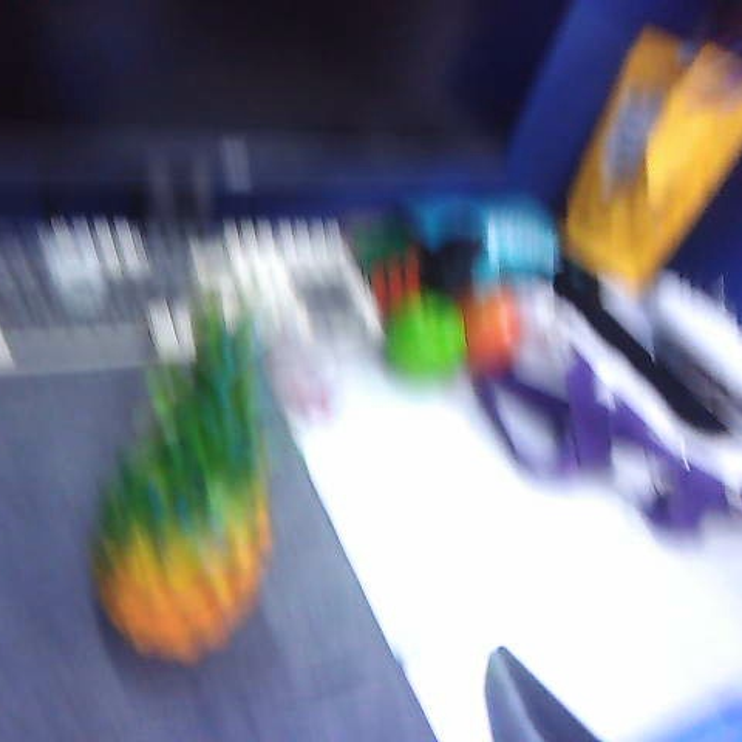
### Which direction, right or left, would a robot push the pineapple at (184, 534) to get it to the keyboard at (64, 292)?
Left.

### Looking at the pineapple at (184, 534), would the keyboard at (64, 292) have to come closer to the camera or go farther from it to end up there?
Closer.

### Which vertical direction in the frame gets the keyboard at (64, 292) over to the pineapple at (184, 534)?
Down.

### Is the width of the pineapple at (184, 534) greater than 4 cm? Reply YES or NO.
YES.

